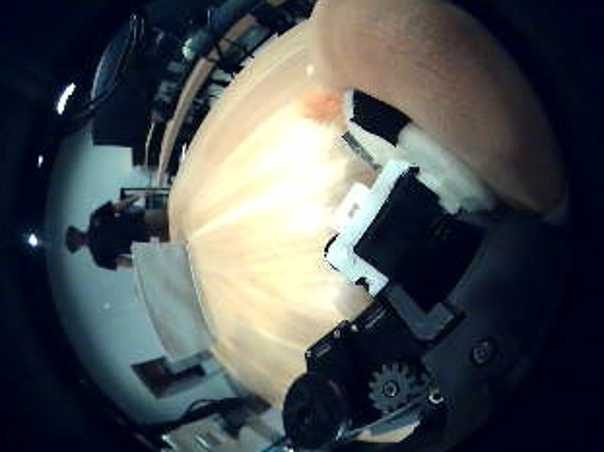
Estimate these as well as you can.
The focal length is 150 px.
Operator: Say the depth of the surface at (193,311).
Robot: 11.8 inches
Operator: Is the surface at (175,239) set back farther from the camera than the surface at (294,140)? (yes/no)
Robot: yes
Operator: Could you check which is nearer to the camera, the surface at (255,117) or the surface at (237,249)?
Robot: the surface at (255,117)
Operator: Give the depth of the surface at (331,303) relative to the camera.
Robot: 4.2 inches
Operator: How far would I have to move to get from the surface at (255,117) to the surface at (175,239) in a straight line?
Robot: 25.1 inches
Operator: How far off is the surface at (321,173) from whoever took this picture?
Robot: 4.0 inches
